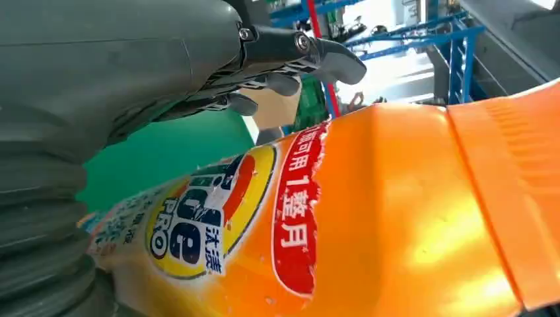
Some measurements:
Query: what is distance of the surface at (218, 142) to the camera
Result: 23.5 inches
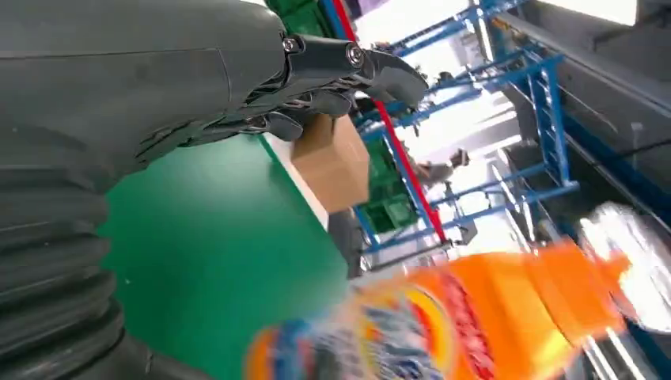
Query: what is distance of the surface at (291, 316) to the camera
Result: 22.4 inches
